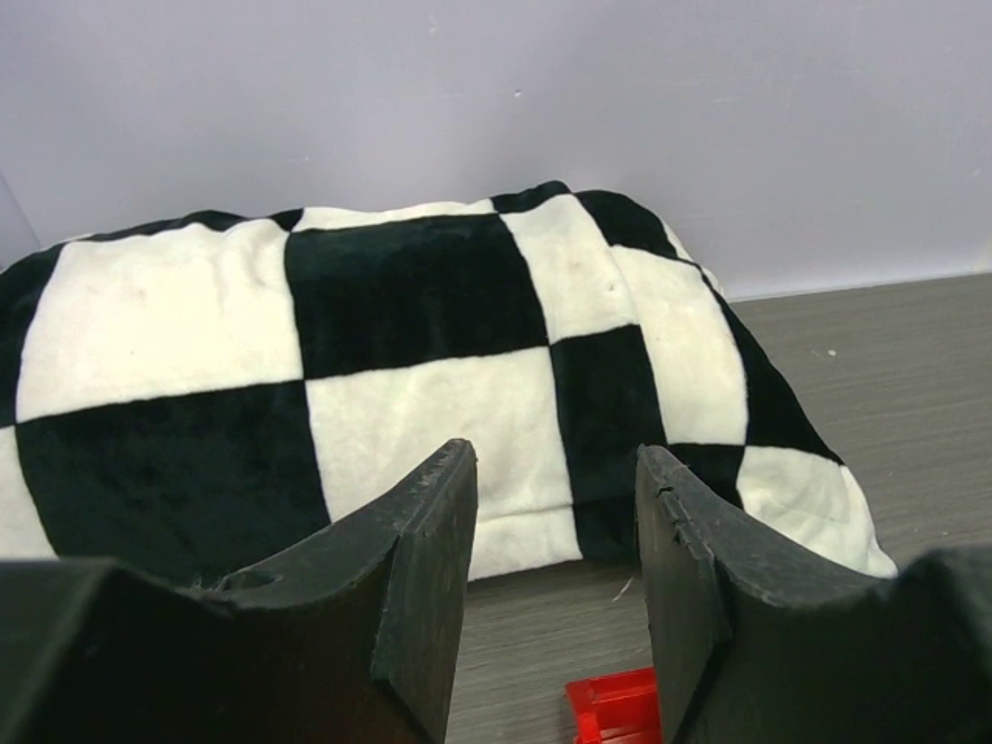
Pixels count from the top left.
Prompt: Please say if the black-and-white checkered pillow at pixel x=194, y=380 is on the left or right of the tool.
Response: Left.

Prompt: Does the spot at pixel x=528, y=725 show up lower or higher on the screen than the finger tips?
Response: Lower.

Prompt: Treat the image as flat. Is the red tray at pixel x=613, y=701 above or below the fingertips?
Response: Below.

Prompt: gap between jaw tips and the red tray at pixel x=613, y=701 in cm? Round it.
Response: 28 cm.

